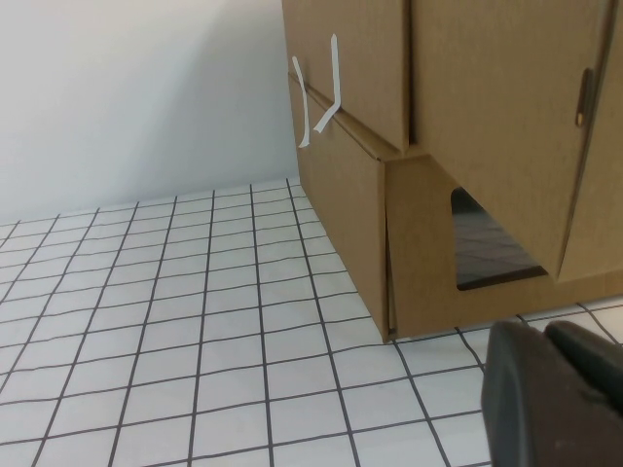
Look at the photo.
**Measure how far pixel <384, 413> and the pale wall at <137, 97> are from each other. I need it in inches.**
18.9

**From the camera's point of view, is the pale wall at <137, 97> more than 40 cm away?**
Yes.

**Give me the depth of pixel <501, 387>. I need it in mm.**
104

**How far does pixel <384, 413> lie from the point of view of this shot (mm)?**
367

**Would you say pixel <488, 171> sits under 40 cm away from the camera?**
Yes.

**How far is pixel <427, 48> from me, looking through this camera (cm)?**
30.2

